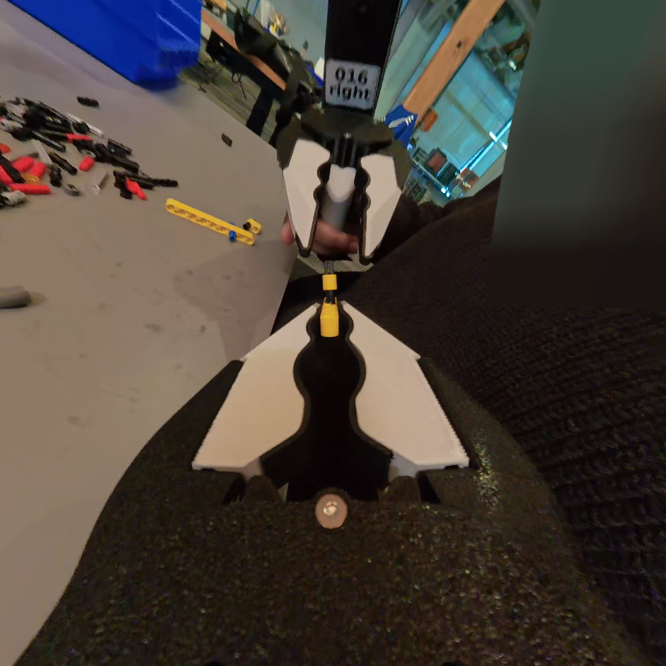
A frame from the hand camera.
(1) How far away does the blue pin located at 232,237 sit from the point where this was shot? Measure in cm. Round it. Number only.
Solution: 24
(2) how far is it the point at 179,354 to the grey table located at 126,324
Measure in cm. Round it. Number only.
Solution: 3
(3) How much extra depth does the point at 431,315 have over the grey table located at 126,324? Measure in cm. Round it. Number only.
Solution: 3
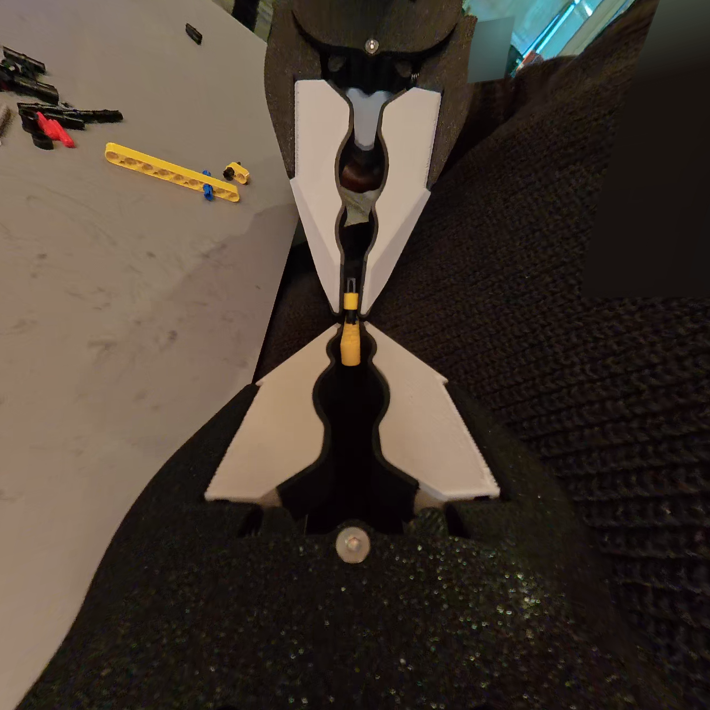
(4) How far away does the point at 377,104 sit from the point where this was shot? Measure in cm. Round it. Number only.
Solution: 15
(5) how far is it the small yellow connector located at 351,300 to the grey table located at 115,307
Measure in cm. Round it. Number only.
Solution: 10
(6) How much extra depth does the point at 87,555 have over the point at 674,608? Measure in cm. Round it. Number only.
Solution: 2
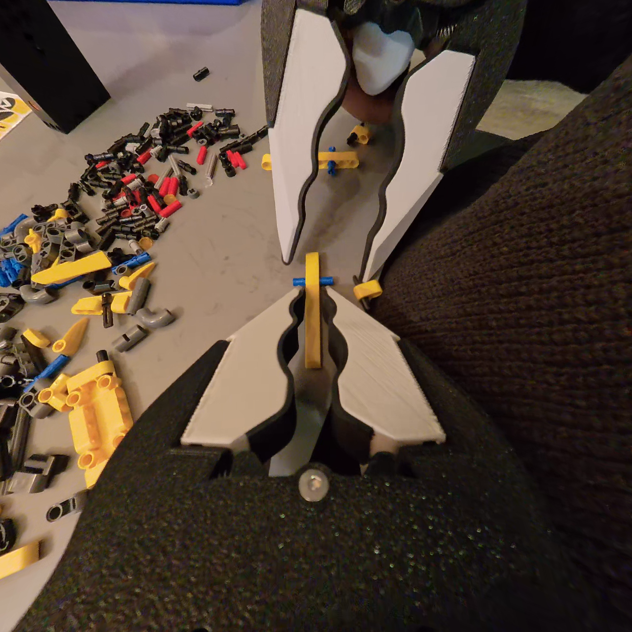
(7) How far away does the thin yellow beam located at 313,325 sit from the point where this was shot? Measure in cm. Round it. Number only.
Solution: 15
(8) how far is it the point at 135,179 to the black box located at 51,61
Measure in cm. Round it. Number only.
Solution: 12
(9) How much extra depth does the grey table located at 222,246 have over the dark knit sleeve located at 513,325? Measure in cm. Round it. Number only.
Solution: 9
